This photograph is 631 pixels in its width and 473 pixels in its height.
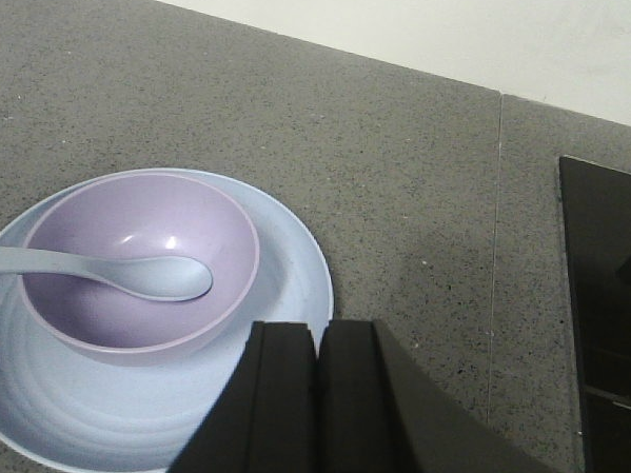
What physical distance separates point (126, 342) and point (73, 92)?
0.292 m

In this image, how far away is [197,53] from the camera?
1.875 ft

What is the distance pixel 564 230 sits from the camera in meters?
0.456

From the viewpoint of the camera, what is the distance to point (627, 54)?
1.755ft

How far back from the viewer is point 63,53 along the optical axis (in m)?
0.537

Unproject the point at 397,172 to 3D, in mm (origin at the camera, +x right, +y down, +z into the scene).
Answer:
(76, -59, 478)

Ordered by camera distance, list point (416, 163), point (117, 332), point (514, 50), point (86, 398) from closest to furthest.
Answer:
point (86, 398), point (117, 332), point (416, 163), point (514, 50)

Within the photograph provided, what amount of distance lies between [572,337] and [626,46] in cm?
33.2

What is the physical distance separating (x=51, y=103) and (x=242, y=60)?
0.200 meters

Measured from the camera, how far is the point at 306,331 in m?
0.105

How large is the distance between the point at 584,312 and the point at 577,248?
0.219 feet

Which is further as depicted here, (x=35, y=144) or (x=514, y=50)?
(x=514, y=50)

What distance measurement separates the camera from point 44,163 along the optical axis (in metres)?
0.427

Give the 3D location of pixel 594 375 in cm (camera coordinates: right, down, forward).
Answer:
(18.7, 9.3, 35.7)

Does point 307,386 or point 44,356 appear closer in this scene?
point 307,386

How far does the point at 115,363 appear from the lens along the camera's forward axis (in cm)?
27.3

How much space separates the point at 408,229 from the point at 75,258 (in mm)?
250

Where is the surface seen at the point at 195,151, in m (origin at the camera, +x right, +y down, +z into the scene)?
(-0.106, -0.076, 0.462)

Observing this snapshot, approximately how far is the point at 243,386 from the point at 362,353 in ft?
0.080

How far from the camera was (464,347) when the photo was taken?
14.29 inches

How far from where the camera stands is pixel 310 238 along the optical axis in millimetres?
370

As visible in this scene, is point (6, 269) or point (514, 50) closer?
point (6, 269)

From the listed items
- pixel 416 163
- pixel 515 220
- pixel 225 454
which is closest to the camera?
pixel 225 454
